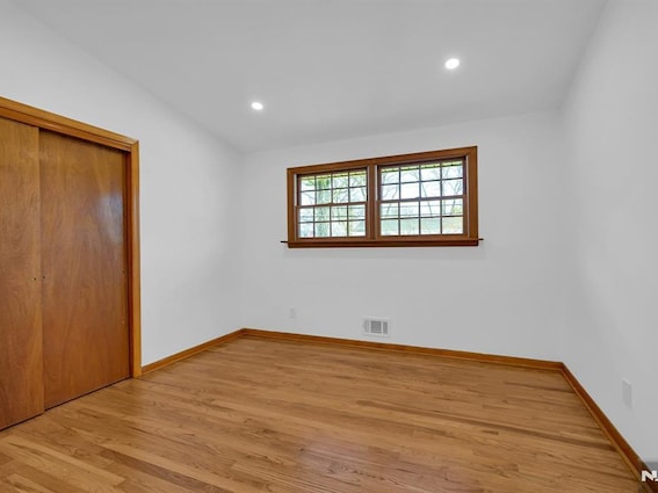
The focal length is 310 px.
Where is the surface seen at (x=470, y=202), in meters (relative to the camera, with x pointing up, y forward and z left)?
(0.45, 3.10, -1.45)

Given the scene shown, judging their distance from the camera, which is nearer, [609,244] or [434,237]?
[609,244]

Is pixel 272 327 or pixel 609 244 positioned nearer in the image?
pixel 609 244

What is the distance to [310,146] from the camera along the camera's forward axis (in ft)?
12.7

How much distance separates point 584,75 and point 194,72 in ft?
10.0

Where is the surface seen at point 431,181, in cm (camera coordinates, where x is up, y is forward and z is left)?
(71, 335, -112)

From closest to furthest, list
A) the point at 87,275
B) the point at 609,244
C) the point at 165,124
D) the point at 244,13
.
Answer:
1. the point at 609,244
2. the point at 244,13
3. the point at 87,275
4. the point at 165,124

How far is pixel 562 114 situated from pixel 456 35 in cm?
137

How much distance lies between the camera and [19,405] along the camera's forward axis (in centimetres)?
215

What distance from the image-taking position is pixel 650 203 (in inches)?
54.0

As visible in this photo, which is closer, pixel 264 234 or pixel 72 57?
pixel 72 57

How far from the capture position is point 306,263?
389 centimetres

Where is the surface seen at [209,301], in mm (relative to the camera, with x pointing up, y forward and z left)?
(-646, 3728, 1405)

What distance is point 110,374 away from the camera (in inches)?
108

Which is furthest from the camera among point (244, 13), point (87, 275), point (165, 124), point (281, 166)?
point (281, 166)

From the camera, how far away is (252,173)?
13.9ft

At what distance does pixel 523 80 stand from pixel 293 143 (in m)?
2.47

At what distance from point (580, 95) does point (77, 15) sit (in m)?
3.64

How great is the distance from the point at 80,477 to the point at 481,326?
3171 millimetres

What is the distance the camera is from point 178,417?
217 cm

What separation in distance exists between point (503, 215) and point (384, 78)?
1721 millimetres

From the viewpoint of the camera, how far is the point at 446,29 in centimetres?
208

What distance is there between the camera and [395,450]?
5.69 ft
